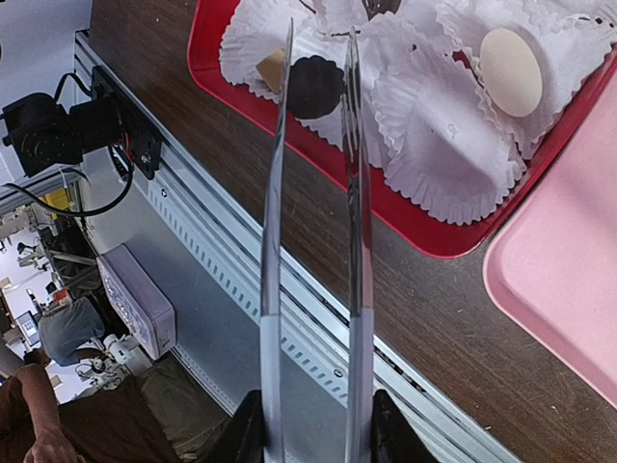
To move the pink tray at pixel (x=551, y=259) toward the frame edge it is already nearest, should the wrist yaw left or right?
Left

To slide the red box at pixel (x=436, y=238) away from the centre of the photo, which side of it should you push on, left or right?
Left

